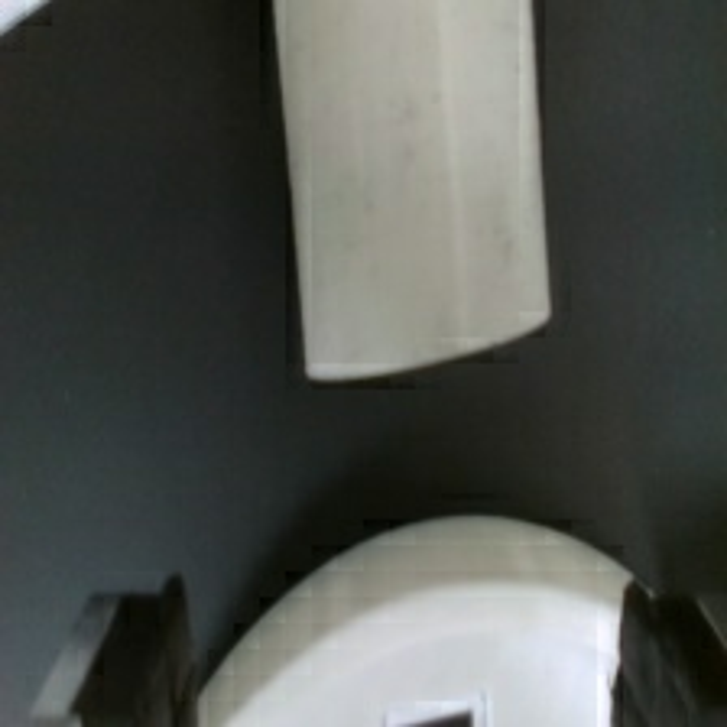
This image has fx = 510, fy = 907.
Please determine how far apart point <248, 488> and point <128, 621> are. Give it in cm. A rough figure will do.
5 centimetres
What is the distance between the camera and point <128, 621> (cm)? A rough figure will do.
7 centimetres
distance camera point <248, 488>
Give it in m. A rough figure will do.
0.12 metres
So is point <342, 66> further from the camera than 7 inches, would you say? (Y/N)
N
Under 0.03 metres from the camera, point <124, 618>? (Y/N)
N
